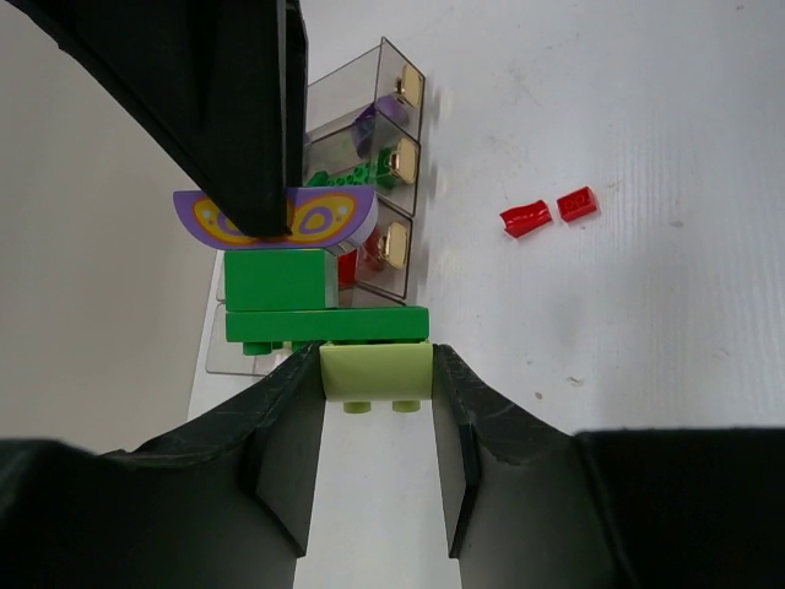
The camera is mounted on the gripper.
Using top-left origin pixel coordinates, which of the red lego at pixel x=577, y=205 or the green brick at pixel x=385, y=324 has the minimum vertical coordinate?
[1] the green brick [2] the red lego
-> 2
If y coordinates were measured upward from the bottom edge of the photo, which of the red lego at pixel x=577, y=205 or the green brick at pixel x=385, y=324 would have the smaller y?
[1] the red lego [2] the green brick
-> 2
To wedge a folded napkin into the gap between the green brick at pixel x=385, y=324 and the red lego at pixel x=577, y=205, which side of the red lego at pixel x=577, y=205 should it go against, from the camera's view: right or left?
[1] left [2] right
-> 1
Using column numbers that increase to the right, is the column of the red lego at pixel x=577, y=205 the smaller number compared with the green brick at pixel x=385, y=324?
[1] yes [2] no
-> 2
